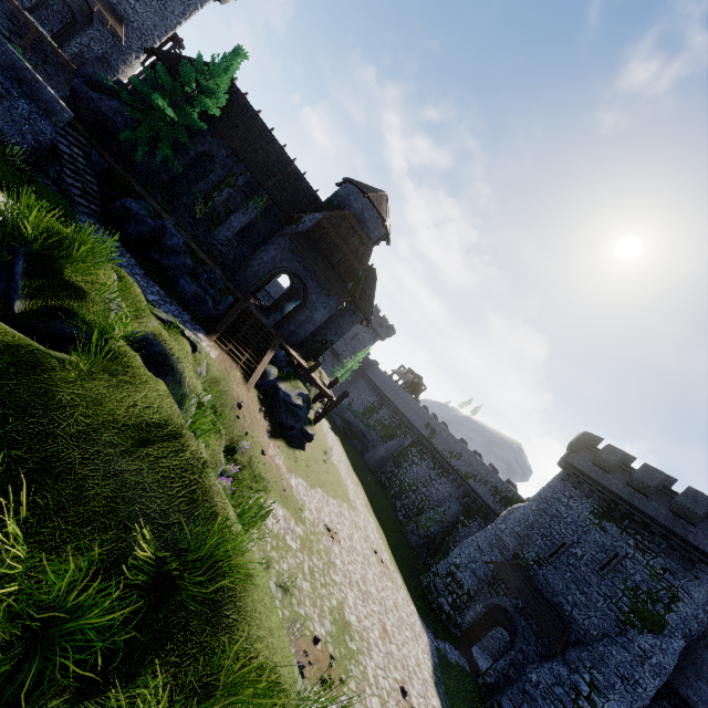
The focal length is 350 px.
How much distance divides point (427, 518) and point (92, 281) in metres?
33.7

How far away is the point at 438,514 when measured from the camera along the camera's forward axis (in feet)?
109

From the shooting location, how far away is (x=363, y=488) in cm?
3191

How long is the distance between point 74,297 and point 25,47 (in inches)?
1376

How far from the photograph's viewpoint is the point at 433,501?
119 feet

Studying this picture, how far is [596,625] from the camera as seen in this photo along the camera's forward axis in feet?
63.6

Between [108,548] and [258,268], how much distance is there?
21.3 meters

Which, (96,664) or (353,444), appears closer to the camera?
(96,664)

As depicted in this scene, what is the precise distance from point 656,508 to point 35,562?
93.5 ft

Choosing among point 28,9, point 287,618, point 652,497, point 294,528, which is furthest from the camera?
point 28,9

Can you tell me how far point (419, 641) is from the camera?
17.9 meters

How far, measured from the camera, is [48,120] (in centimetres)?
1404

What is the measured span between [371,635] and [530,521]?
54.8 feet

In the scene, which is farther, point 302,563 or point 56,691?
point 302,563

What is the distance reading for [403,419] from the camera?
162 feet

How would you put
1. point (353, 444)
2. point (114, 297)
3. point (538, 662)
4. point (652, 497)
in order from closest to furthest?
point (114, 297) < point (538, 662) < point (652, 497) < point (353, 444)

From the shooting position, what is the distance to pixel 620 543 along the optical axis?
842 inches

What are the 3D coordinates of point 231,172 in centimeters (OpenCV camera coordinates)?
(-827, -1231, 2394)

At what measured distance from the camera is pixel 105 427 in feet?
13.7

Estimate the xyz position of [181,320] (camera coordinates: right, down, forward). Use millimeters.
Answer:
(-7764, -1523, 15977)

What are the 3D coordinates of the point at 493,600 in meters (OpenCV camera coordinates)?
(9.22, 16.22, 23.33)

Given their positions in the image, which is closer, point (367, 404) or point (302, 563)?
point (302, 563)

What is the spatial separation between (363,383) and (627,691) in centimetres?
5122
